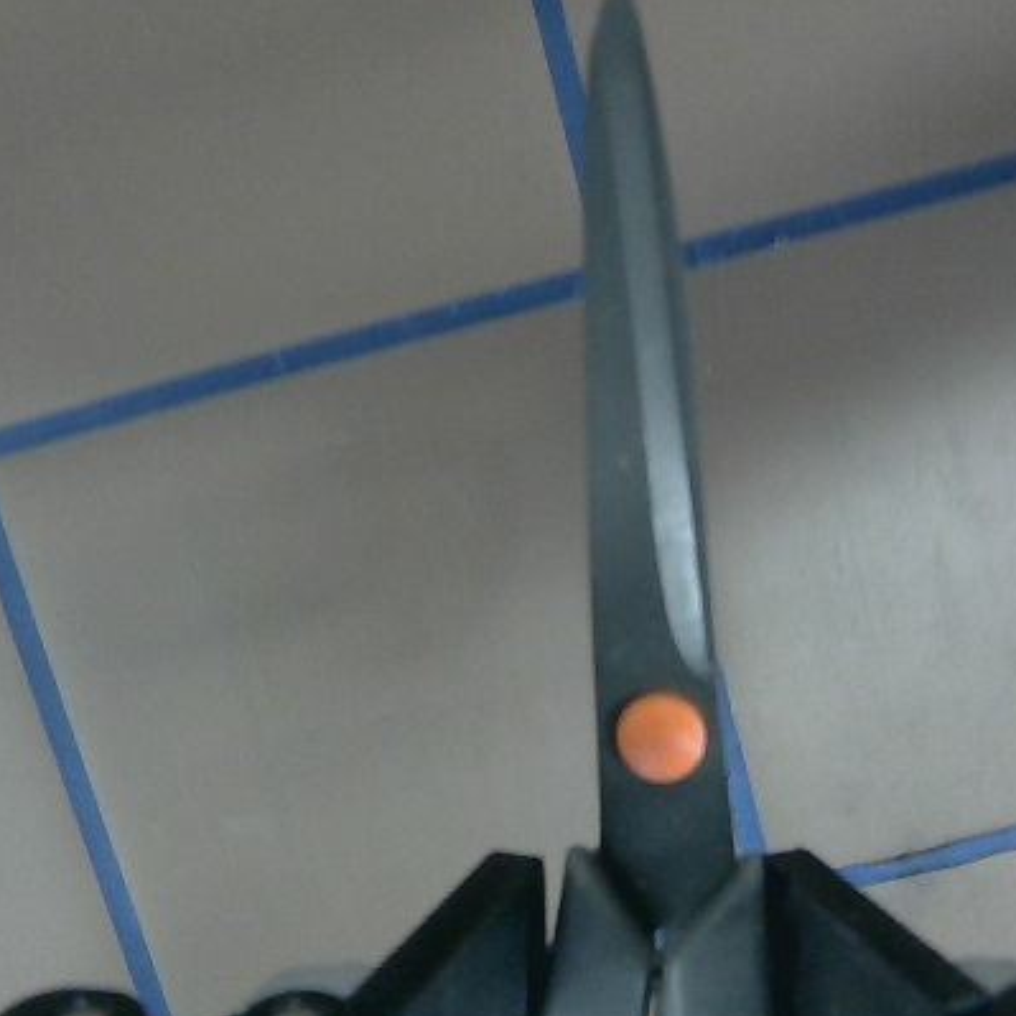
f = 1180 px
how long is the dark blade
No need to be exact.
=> 10 centimeters
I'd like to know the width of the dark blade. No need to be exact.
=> 1 centimeter
